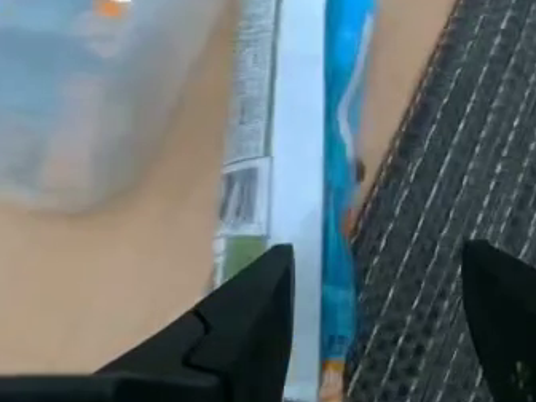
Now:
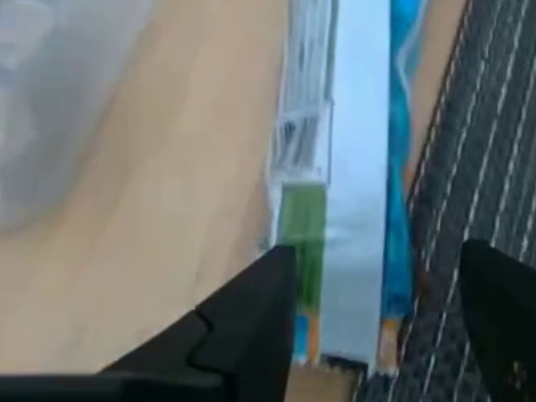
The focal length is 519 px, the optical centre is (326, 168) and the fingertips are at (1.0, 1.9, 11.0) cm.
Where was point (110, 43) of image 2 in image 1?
[183, 43]
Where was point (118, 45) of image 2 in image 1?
[189, 48]
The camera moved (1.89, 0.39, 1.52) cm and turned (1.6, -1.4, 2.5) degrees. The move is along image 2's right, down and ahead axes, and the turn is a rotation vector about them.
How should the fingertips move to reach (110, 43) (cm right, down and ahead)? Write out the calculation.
Match in image 1: (183, 43)
Lens distortion: small
Corrected for the turn = (183, 43) rotated by (-1.6, 1.4, -2.5) degrees = (192, 65)
Disparity in x = 192 − 110 = 82 px
Pixels from centre = 192 − 326 = -134 px
Depth = (focal length × move right − pixels from centre × move ahead) ÷ disparity = (519 × 1.89 − (-134) × 1.52) ÷ 82 = (980.91 − (-203.68)) ÷ 82 = 1184.59 ÷ 82 = 14.4 cm
Right of the camera = (x − centre x) × depth ÷ focal length = (110 − 326) × 14.4 ÷ 519 = -6.0 cm
Down from the camera = (y − centre y) × depth ÷ focal length = (43 − 168) × 14.4 ÷ 519 = -3.5 cm
Offset = (right, down, depth) − fingertips = (-6.0, -3.5, 14.4) − (1.0, 1.9, 11.0) = (-7.0, -5.4, 3.4) cm
Between the fingers? no
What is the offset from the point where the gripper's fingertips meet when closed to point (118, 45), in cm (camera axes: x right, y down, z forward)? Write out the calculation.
Match in image 1: (189, 48)
Lens distortion: small
Corrected for the turn = (189, 48) rotated by (-1.6, 1.4, -2.5) degrees = (199, 70)
Disparity in x = 199 − 118 = 81 px
Pixels from centre = 199 − 326 = -127 px
Depth = (focal length × move right − pixels from centre × move ahead) ÷ disparity = (519 × 1.89 − (-127) × 1.52) ÷ 81 = (980.91 − (-193.04)) ÷ 81 = 1173.95 ÷ 81 = 14.5 cm
Right of the camera = (x − centre x) × depth ÷ focal length = (118 − 326) × 14.5 ÷ 519 = -5.8 cm
Down from the camera = (y − centre y) × depth ÷ focal length = (45 − 168) × 14.5 ÷ 519 = -3.4 cm
Offset = (right, down, depth) − fingertips = (-5.8, -3.4, 14.5) − (1.0, 1.9, 11.0) = (-6.8, -5.3, 3.5) cm
Between the fingers? no
